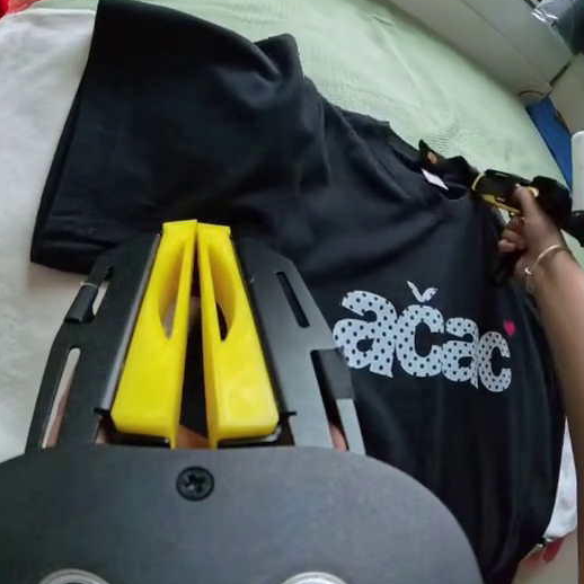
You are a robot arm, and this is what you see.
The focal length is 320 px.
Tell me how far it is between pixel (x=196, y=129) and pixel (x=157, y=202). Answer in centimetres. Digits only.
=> 5
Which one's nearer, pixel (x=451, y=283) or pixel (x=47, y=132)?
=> pixel (x=47, y=132)
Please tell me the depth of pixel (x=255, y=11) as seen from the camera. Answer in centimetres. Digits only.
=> 45
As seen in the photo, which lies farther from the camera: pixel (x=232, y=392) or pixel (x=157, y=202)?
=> pixel (x=157, y=202)
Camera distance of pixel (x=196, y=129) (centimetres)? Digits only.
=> 16
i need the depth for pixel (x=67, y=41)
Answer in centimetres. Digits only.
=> 13
